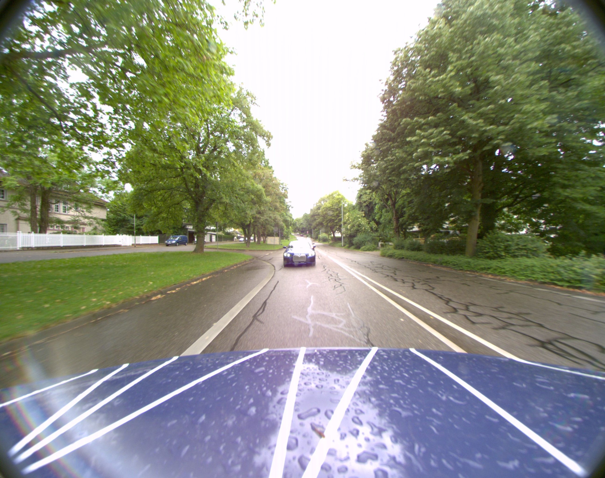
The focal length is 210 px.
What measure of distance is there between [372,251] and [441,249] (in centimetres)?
1200

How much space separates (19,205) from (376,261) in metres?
38.7

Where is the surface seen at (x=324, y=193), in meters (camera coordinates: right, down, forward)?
(5.22, -11.77, 52.54)

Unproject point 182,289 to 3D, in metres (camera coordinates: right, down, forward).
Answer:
(-4.33, 1.73, 7.59)

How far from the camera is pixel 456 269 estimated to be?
10618 millimetres

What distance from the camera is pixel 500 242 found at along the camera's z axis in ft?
31.1

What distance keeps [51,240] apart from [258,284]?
26.2m

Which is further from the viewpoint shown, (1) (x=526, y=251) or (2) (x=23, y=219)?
(2) (x=23, y=219)

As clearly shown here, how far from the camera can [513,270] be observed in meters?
8.32

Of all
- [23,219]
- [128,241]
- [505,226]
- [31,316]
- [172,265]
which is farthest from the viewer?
[128,241]

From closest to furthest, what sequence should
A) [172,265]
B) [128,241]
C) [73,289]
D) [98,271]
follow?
[73,289]
[98,271]
[172,265]
[128,241]

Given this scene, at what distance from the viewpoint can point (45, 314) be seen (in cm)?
452

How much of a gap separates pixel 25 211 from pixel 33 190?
135 inches

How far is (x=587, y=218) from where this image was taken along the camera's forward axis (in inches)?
397

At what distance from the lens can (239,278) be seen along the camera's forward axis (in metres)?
9.51

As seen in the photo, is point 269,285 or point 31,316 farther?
point 269,285

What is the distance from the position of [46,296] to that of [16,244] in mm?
21858

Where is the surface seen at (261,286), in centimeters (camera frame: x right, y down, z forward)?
(-151, 163, 765)

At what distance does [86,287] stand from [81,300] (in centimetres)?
141

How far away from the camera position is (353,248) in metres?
29.6

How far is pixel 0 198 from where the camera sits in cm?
2242

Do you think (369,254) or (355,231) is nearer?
(369,254)

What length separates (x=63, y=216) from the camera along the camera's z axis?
28.7 m
